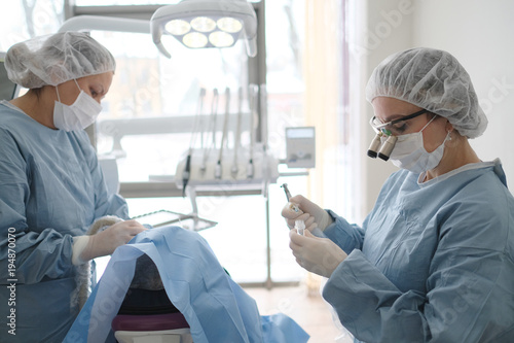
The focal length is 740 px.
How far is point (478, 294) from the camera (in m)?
1.542
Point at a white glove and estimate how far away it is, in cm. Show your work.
Location: (109, 239)
Opposite edges: (77, 254), (141, 225)
Apparent size = √((141 − 77)² + (254 − 225)²) = 70 px
Real size ≈ 17.8 cm
Depth = focal length × real size / apparent size = 740 × 17.8 / 70 = 188.2 cm
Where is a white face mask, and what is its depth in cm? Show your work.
Location: (416, 152)
Opposite edges: (391, 155), (443, 150)
Apparent size = √((443 − 391)² + (155 − 150)²) = 52 px
Real size ≈ 12.6 cm
Depth = focal length × real size / apparent size = 740 × 12.6 / 52 = 179.3 cm
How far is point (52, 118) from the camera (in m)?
2.058
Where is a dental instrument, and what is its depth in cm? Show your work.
Location: (252, 128)
Opposite edges: (250, 177), (254, 84)
Apparent size = √((254 − 250)² + (177 − 84)²) = 93 px
Real size ≈ 31.5 cm
Depth = focal length × real size / apparent size = 740 × 31.5 / 93 = 250.6 cm
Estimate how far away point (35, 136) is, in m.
1.994
